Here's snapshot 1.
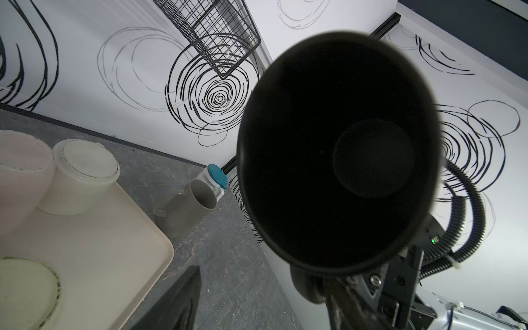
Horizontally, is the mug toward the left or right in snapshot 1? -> Left
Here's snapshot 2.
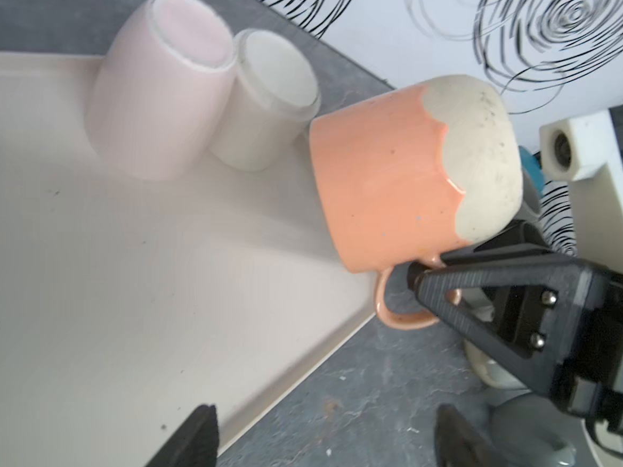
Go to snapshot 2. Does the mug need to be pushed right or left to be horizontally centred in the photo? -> Left
